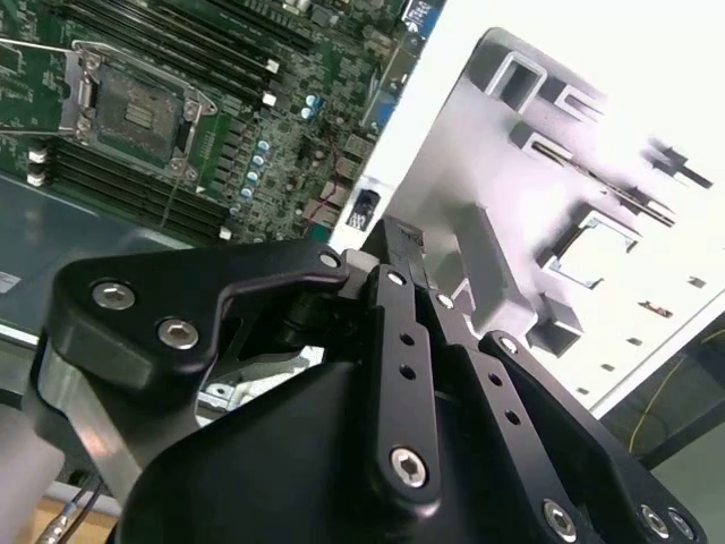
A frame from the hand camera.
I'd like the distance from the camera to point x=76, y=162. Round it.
35cm
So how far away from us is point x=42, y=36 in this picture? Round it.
30cm
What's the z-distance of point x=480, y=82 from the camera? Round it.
31cm
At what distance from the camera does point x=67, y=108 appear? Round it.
32cm
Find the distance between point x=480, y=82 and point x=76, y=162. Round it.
31cm
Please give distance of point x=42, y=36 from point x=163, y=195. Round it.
13cm
